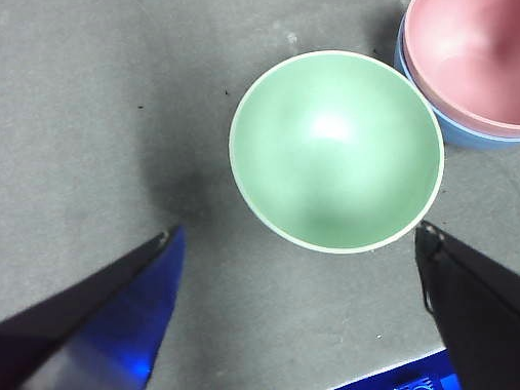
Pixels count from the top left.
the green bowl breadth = 14.8cm
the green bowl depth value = 39.2cm
